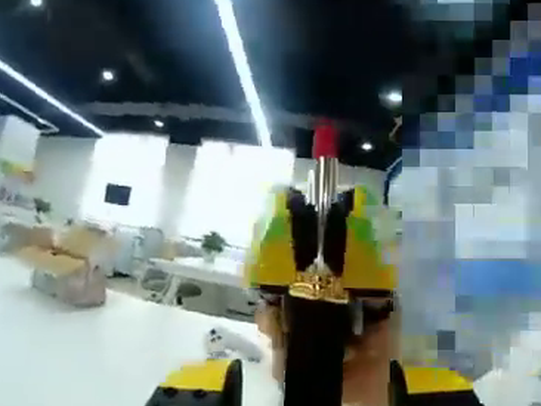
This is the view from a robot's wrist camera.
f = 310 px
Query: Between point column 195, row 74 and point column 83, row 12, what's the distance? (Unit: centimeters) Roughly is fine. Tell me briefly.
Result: From point column 195, row 74 to point column 83, row 12 it is 175 cm.
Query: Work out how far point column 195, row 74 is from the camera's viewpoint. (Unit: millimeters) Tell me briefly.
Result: The camera is separated from point column 195, row 74 by 3767 mm.
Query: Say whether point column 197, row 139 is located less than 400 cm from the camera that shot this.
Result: Nope
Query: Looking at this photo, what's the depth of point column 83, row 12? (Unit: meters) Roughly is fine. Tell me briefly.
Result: Point column 83, row 12 lies at roughly 2.52 m from the camera.
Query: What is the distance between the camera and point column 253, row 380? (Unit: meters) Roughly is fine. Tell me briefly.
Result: Point column 253, row 380 lies at roughly 0.51 m from the camera.
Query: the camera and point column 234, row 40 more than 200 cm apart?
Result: Yep
